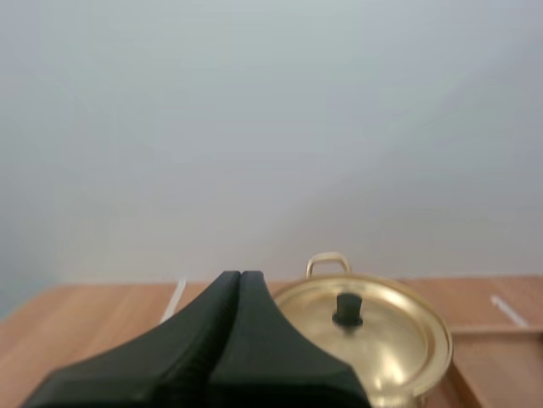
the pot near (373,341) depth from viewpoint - 10.9 inches
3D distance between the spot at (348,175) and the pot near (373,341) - 9.7 inches
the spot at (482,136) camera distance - 17.6 inches
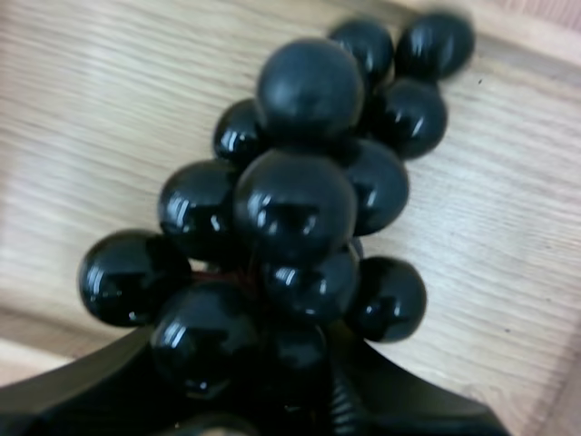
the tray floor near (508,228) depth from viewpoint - 5.1 inches
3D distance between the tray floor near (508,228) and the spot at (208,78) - 4.7 inches
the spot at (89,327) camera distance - 5.6 inches
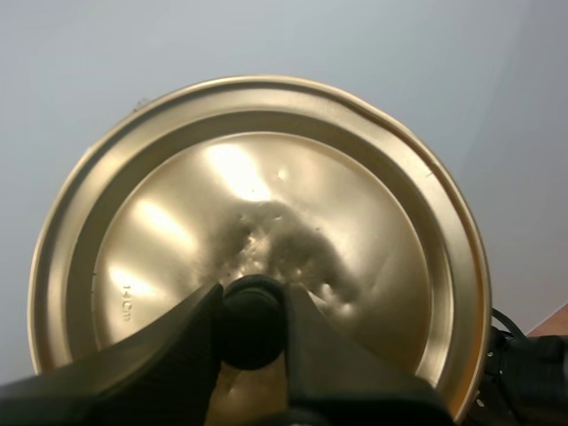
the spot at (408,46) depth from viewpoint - 16.6 inches
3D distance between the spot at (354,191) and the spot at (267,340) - 2.6 inches
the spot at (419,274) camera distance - 5.5 inches
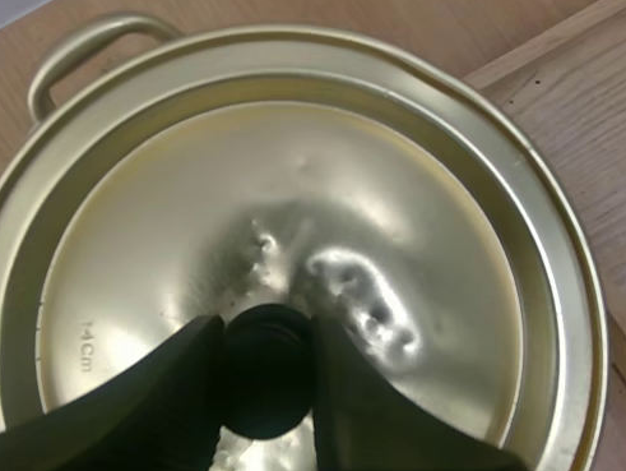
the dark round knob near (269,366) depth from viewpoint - 4.5 inches
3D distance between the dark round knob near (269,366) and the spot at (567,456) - 3.3 inches
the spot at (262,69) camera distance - 5.3 inches
